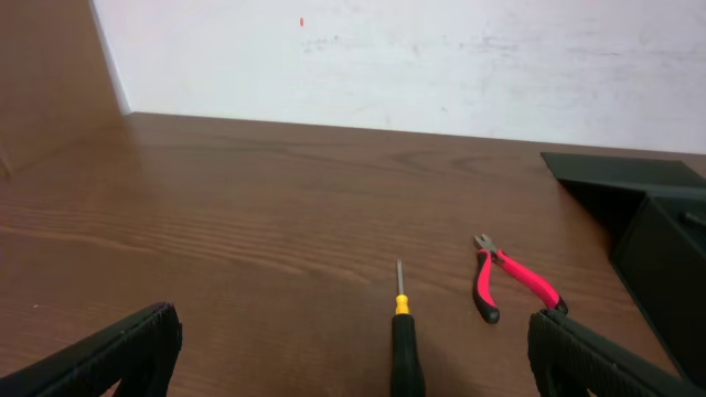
Measured from the fingertips, the pliers at (x=491, y=255) is 29 centimetres away.
Compared with the fingertips, the screwdriver at (x=408, y=376) sits off to the side by 4 centimetres to the right.
To be level with the screwdriver at (x=408, y=376), the gripper must still advance 9 centimetres.
